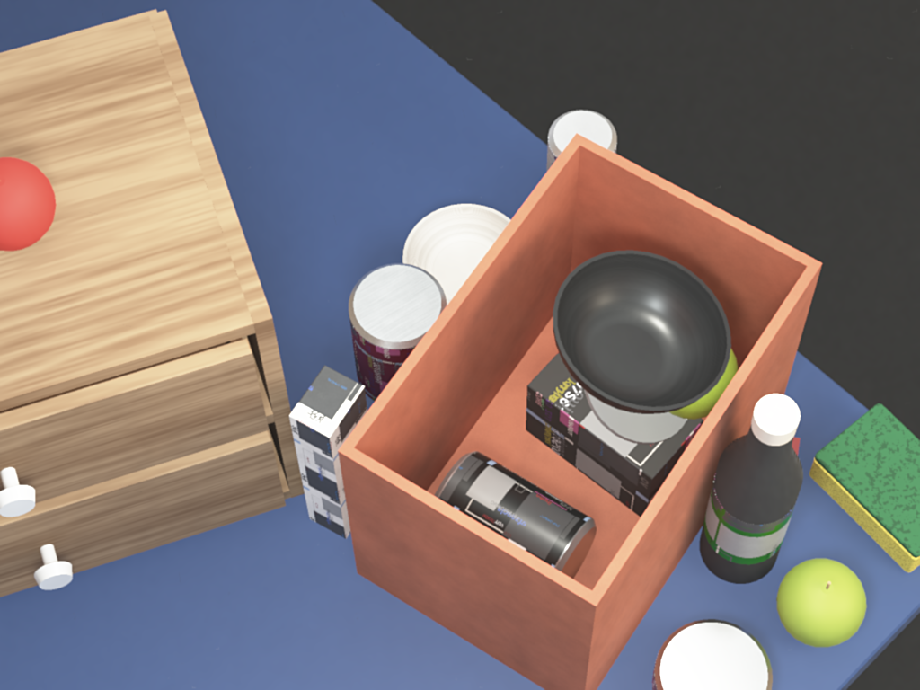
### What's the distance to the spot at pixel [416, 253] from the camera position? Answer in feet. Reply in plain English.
The camera sees the spot at pixel [416, 253] at a depth of 5.4ft.

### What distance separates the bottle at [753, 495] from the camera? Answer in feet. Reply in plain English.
The camera depth at the bottle at [753, 495] is 4.6ft.

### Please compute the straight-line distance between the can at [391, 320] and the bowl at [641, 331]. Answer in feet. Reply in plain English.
Taking depth into account, the can at [391, 320] and the bowl at [641, 331] are 0.6ft apart.

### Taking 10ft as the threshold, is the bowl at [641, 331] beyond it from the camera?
nope

